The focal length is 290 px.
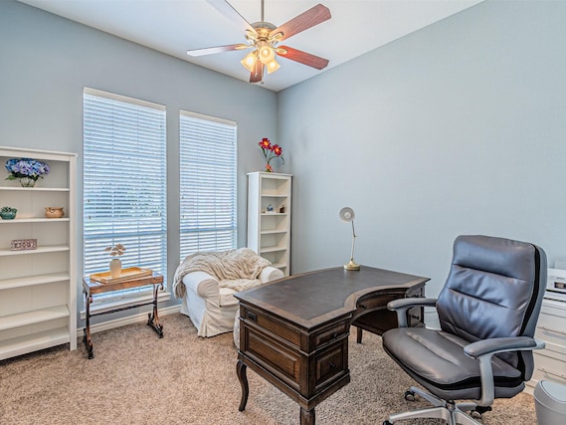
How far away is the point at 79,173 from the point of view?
2888mm

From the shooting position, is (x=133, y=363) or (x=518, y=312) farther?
(x=133, y=363)

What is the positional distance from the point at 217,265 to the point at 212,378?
1322 mm

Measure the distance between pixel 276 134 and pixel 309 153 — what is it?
30.7 inches

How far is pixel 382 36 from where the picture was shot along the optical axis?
3145 mm

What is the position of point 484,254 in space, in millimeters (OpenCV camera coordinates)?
(1243, 258, 1855)

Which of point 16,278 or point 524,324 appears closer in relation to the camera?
point 524,324

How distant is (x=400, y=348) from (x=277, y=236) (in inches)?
118

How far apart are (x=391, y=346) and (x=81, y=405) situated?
2.05m

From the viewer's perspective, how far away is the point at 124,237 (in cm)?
321

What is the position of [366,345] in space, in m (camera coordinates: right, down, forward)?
(0.80, 1.29, 2.86)

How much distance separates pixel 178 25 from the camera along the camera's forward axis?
287 centimetres

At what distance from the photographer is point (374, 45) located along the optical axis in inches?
131

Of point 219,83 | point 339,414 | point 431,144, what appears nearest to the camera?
point 339,414

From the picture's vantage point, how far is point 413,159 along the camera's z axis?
3.11 metres

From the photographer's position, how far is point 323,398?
1.49 m

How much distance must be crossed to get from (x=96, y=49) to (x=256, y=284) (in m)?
2.97

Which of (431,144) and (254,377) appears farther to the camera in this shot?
(431,144)

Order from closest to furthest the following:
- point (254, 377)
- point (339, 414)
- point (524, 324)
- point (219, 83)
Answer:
point (524, 324)
point (339, 414)
point (254, 377)
point (219, 83)

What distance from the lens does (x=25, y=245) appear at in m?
2.43

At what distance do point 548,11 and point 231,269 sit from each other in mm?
3601

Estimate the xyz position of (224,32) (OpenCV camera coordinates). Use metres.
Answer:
(-0.61, -1.86, 3.01)

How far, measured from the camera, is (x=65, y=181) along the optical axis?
2.73m
